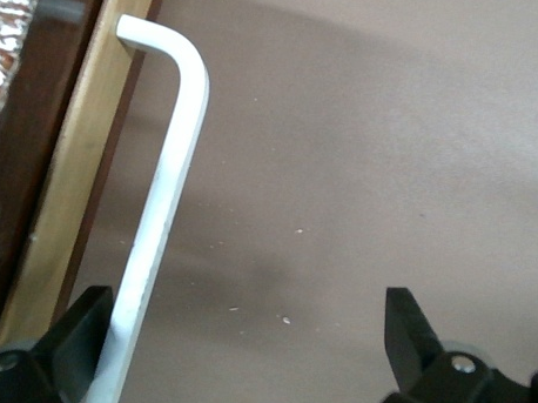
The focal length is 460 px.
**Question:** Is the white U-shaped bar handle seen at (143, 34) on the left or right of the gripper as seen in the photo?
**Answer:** left

